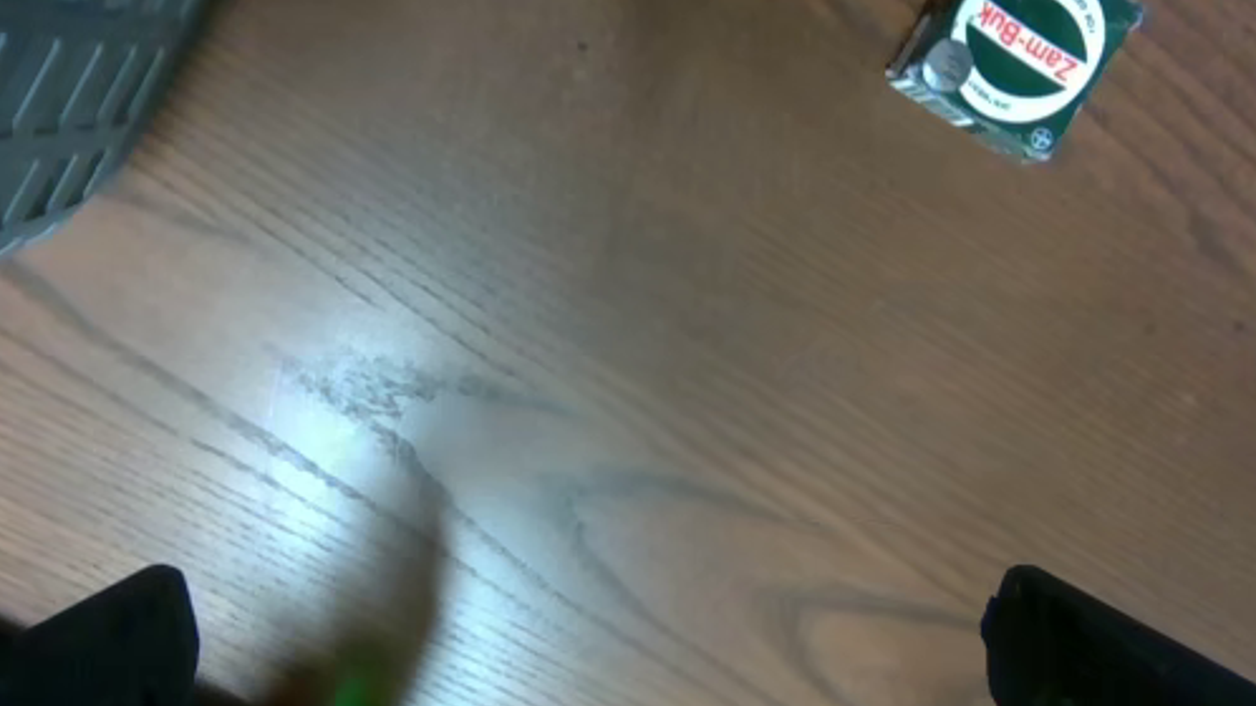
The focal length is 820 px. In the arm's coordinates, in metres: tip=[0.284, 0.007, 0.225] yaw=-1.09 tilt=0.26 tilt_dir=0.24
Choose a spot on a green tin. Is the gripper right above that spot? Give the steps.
Green tin: pixel (1022, 26)
Where the gripper would land: (544, 290)
Gap right in the image ≈ 0.168 m
Gap up in the image ≈ 0.100 m
Image right, in the arm's axes = (cos(yaw), sin(yaw)) = (cos(-1.09), sin(-1.09)) = (0.462, -0.887)
Image up, in the arm's axes = (-sin(yaw), cos(yaw)) = (0.887, 0.462)
Move = gap right * image right + gap up * image up = 0.168 * (0.462, -0.887) + 0.100 * (0.887, 0.462) = (0.166, -0.103) m
New position = tip + move = (0.284, 0.007) + (0.166, -0.103) = (0.450, -0.096) m
Length of the move = sqrt(0.166^2 + (-0.103)^2) = 0.195 m
Lined up (within 0.02 m)? 0.195 >= 0.02, so no
